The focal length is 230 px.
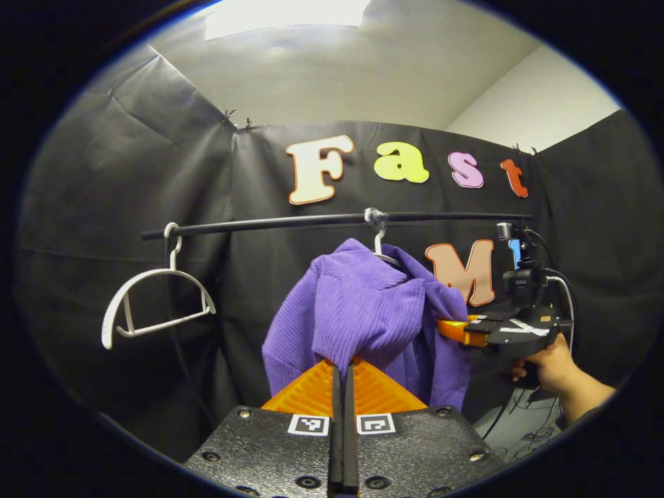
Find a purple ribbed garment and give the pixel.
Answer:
[351,310]

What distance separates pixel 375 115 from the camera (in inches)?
68.83

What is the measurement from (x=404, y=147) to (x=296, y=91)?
138.3cm

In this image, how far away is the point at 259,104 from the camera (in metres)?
1.535

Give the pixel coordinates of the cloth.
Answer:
[449,367]

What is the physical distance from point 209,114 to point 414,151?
0.845 m

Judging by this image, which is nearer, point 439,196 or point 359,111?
point 439,196

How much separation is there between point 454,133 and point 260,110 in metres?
1.705

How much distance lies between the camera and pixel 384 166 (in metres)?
0.778

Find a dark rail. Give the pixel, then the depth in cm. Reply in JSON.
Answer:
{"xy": [316, 221], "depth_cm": 34.5}

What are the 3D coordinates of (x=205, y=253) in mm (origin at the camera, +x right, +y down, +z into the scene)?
(-370, 13, 569)

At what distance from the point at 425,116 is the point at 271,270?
2164 millimetres

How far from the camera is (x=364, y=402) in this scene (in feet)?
0.265

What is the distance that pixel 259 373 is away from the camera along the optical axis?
58.1 cm

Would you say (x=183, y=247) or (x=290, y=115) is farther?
(x=290, y=115)

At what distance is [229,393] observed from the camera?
509 millimetres

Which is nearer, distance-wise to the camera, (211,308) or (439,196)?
(211,308)

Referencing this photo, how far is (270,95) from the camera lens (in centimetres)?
144.7

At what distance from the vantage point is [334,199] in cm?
75.5

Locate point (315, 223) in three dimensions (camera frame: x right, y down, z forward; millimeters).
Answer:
(-27, -45, 347)
